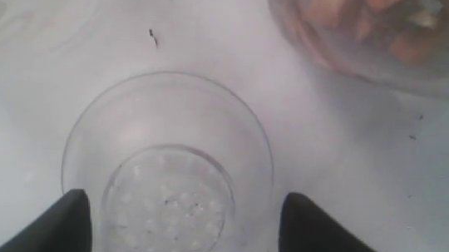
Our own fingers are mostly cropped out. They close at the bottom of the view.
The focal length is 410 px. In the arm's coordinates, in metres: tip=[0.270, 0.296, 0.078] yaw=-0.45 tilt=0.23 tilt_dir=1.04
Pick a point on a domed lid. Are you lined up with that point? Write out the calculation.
Domed lid: pixel (166, 188)
Where the gripper would land: (180, 179)
Offset right in the picture ≈ -0.006 m
Offset up in the picture ≈ -0.004 m
Picture right, in the arm's axes = (cos(yaw), sin(yaw)) = (cos(-0.45), sin(-0.45)) = (0.900, -0.435)
Picture up, in the arm's axes = (-sin(yaw), cos(yaw)) = (0.435, 0.900)
Move = offset right × picture right + offset up × picture up = -0.006 × (0.900, -0.435) + (-0.004) × (0.435, 0.900) = (-0.007, -0.001) m
Goal = tip + move = (0.270, 0.296) + (-0.007, -0.001) = (0.263, 0.295) m
Length of the move = √((-0.007)² + (-0.001)²) = 0.007 m
Lined up (within 0.02 m)? 0.007 < 0.02, so yes
